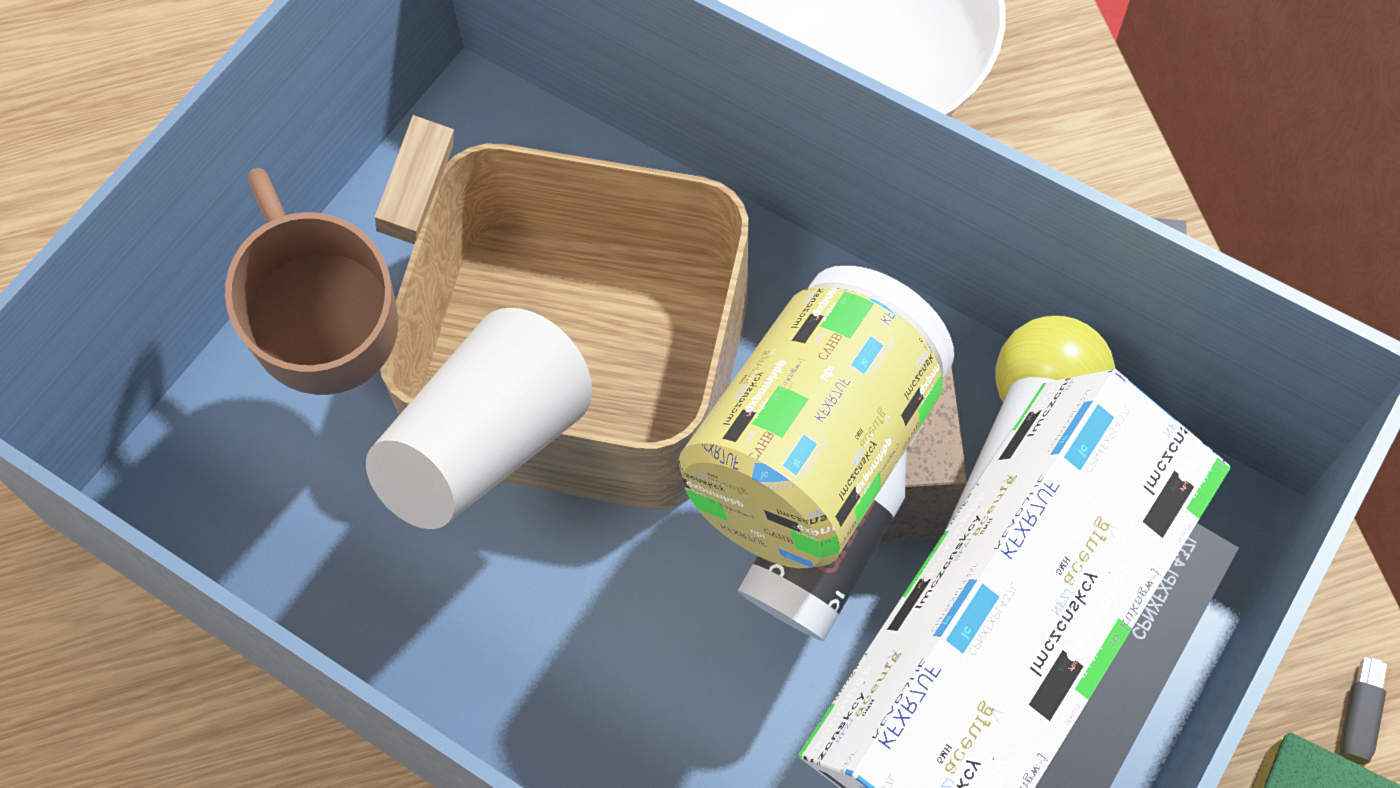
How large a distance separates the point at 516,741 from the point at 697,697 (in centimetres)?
9.9

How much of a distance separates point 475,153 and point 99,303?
219 mm

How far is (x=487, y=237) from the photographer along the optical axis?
39.25 inches

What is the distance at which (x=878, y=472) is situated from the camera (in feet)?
2.416

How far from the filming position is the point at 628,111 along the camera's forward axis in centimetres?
100.5

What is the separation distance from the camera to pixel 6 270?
3.286ft

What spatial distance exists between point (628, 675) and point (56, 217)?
46.7cm

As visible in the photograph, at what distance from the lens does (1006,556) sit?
682 millimetres

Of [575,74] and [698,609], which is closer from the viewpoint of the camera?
[698,609]

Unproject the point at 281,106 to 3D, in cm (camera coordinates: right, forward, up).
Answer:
(-23.5, 91.6, 16.1)

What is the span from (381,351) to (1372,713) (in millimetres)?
546

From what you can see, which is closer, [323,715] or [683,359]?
[323,715]

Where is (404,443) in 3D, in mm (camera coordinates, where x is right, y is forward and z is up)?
(-134, 741, -22)

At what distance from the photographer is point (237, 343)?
973mm

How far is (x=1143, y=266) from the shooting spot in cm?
82.7

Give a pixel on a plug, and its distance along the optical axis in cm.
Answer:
(1364,713), 85.1 cm

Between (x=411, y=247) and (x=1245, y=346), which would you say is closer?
(x=1245, y=346)

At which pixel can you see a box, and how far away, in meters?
(1022,596), 0.682 meters

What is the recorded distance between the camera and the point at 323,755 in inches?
34.18
